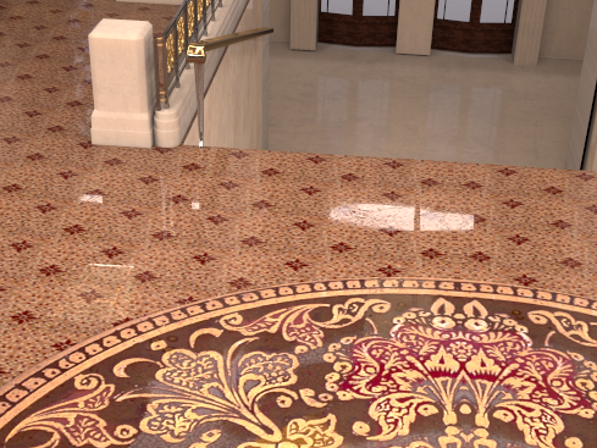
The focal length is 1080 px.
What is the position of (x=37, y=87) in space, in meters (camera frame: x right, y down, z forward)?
(-2.16, -1.11, 9.23)

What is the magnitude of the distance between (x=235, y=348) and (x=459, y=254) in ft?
5.78

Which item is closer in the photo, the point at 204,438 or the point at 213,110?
the point at 204,438

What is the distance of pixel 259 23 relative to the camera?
12.7 m

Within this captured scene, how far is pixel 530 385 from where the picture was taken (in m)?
5.53

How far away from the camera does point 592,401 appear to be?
541cm

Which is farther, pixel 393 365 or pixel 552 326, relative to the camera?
pixel 552 326

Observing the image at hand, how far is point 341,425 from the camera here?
517 cm

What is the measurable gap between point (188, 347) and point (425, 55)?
49.2ft

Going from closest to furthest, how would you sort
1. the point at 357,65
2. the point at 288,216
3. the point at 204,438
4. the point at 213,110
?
the point at 204,438 < the point at 288,216 < the point at 213,110 < the point at 357,65

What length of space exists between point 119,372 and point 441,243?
239cm

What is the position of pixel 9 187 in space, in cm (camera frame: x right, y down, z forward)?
(-196, -24, 748)

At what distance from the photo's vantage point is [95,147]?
8.14m

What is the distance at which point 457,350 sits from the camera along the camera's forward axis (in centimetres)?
580

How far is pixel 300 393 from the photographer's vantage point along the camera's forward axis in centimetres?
541

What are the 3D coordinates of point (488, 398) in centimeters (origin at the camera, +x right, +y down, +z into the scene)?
(97, 89, 541)

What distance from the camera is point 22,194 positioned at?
291 inches

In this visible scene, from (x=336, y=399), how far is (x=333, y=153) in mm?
10712

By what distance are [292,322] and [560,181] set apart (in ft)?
9.13

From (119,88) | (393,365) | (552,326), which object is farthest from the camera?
(119,88)

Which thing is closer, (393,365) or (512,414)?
(512,414)

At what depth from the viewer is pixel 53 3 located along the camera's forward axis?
11.4 meters

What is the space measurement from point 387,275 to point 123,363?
177 cm
